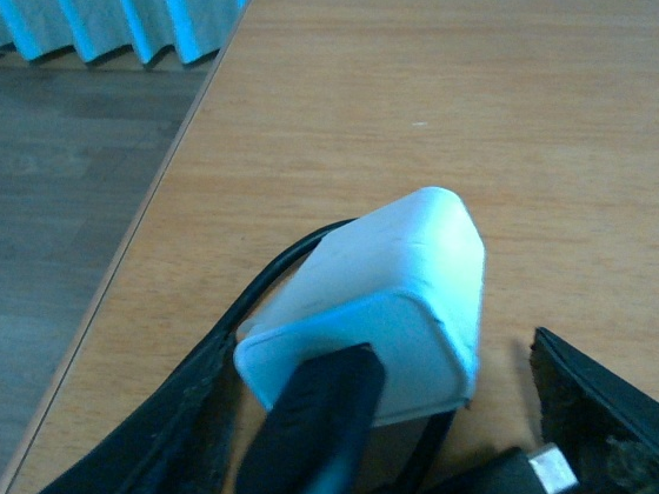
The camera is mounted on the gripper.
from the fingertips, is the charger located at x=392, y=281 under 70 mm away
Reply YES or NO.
YES

